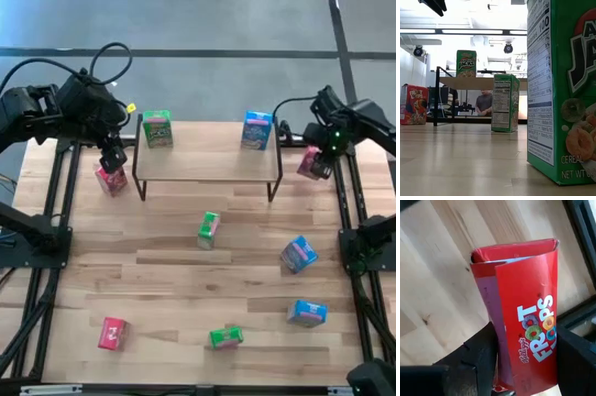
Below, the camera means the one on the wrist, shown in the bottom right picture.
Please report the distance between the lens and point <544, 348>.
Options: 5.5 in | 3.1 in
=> 3.1 in
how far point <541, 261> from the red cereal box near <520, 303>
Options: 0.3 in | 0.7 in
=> 0.7 in
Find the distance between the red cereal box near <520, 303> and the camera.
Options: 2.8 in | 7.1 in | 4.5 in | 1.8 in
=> 2.8 in
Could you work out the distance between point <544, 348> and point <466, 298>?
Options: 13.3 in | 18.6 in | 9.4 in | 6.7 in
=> 6.7 in
